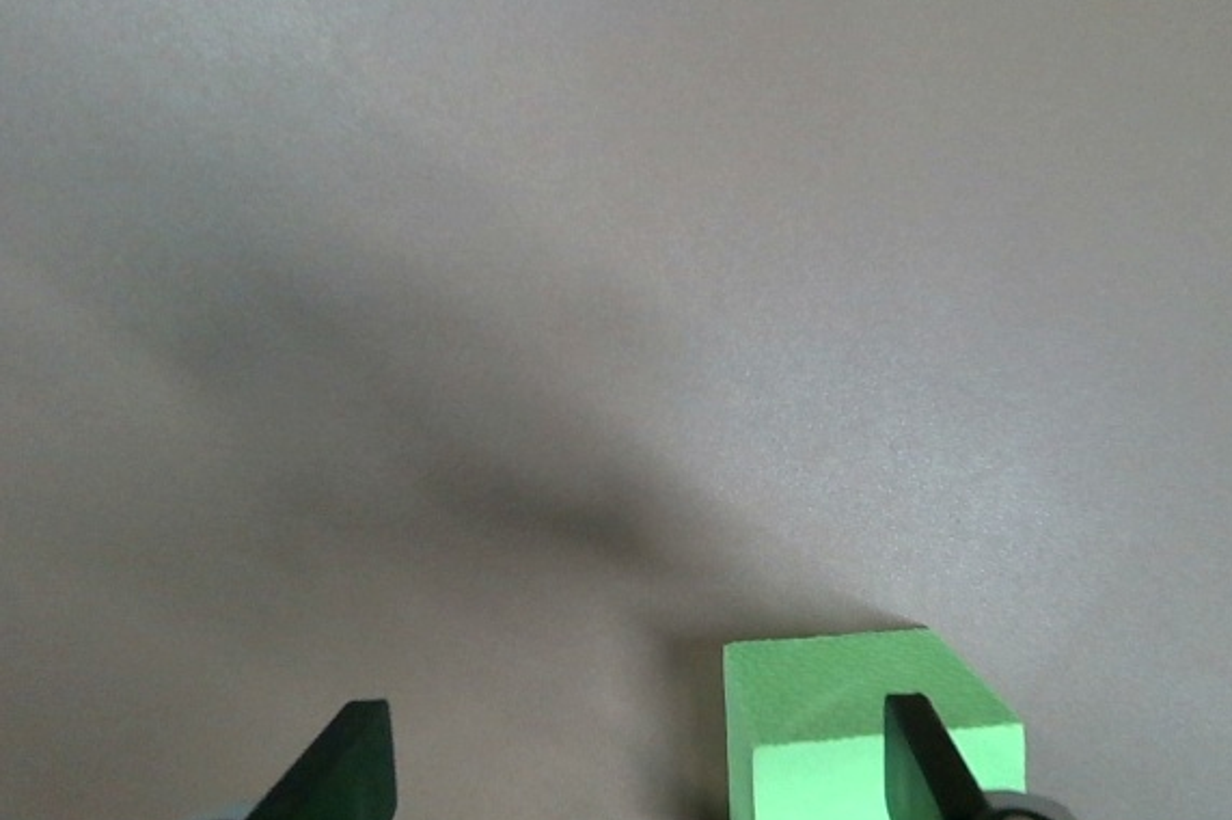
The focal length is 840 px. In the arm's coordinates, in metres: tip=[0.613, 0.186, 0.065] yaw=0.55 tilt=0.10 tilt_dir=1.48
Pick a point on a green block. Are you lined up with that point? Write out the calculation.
Green block: pixel (851, 775)
Where the gripper would land: (640, 609)
Offset right in the image: about 0.045 m
Offset up in the image: about -0.020 m
Image right, in the arm's axes = (cos(yaw), sin(yaw)) = (cos(0.55), sin(0.55)) = (0.853, 0.523)
Image up, in the arm's axes = (-sin(yaw), cos(yaw)) = (-0.523, 0.853)
Move = offset right * image right + offset up * image up = 0.045 * (0.853, 0.523) + (-0.020) * (-0.523, 0.853) = (0.049, 0.006) m
Target = tip + move = (0.613, 0.186) + (0.049, 0.006) = (0.662, 0.192) m
Length of the move = sqrt(0.049^2 + 0.006^2) = 0.049 m
Lined up (within 0.02 m)? 0.049 >= 0.02, so no
